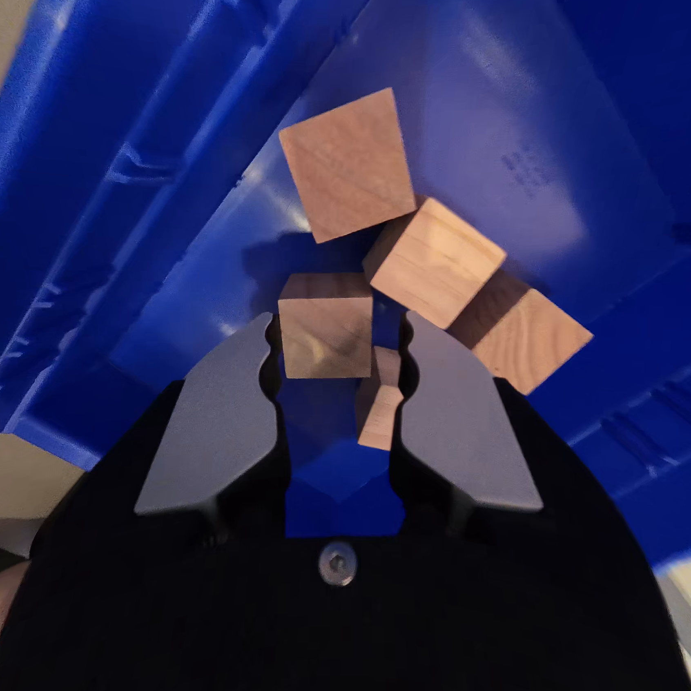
Q: Given the surface at (281, 665) and the surface at (553, 423), return the one farther from the camera.
A: the surface at (553, 423)
Q: Which one is more distant from the lens: the surface at (629, 372) or the surface at (648, 21)?
A: the surface at (629, 372)
Q: how far away is the surface at (189, 286) from the surface at (504, 282)
(in inches)
A: 6.1 inches
Q: So is the surface at (219, 25) further from the camera than 2.1 inches, would you say?
A: yes
Q: Distance between the surface at (648, 21) and the surface at (281, 665) please
(in inches)
A: 7.3 inches
Q: what is distance of the surface at (504, 282) to the camera
(in inches)
A: 5.9 inches
Q: What's the range from the camera to the surface at (189, 286) (inches)?
A: 6.7 inches
Q: How far is it from the surface at (553, 423) over to the surface at (629, 372) (inches)?
A: 1.6 inches
